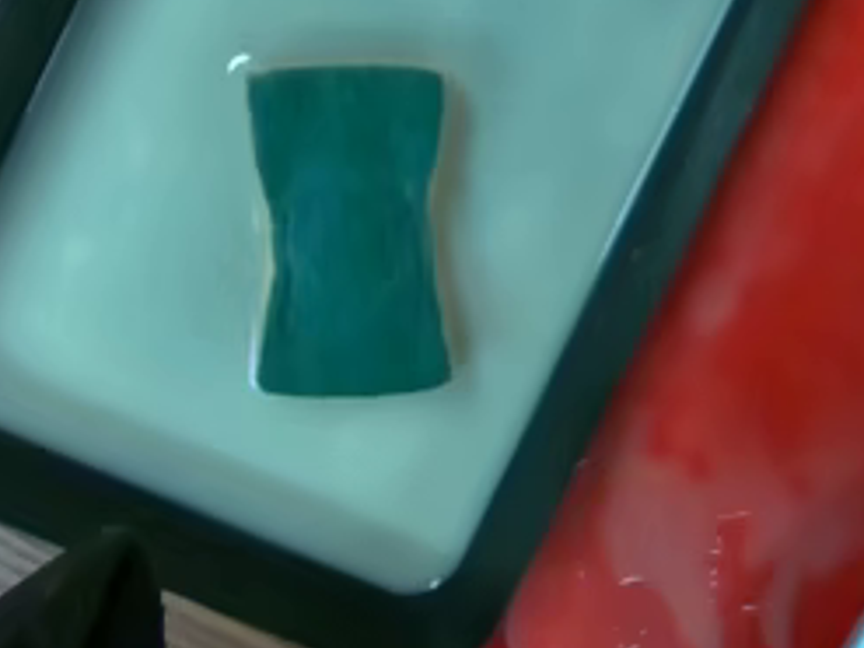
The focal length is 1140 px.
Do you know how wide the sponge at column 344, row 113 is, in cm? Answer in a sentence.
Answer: Side to side, the width of the sponge at column 344, row 113 is about 4.3 centimetres.
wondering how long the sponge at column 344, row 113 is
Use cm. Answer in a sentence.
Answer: Based on the photo, the length of the sponge at column 344, row 113 is estimated at 8.7 centimetres.
